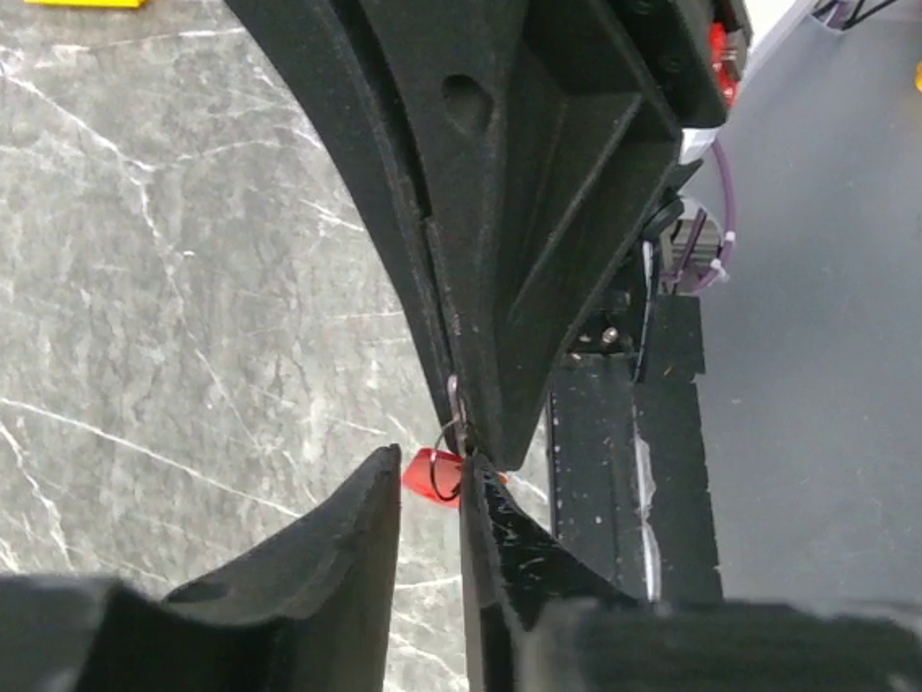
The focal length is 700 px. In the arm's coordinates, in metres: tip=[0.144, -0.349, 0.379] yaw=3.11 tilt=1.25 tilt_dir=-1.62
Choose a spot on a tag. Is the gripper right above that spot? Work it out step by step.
Tag: pixel (430, 473)
Where the gripper would land: (427, 592)
Gap right in the image ≈ 0.000 m
Gap up in the image ≈ 0.002 m
Image right, in the arm's axes = (cos(yaw), sin(yaw)) = (cos(3.11), sin(3.11)) = (-1.000, 0.032)
Image up, in the arm's axes = (-sin(yaw), cos(yaw)) = (-0.032, -1.000)
Move = gap right × image right + gap up × image up = 0.000 × (-1.000, 0.032) + 0.002 × (-0.032, -1.000) = (0.000, -0.002) m
Target = tip + move = (0.144, -0.349) + (0.000, -0.002) = (0.144, -0.351) m
Length of the move = √(0.000² + (-0.002)²) = 0.002 m
Lined up (within 0.02 m)? 0.002 < 0.02, so yes
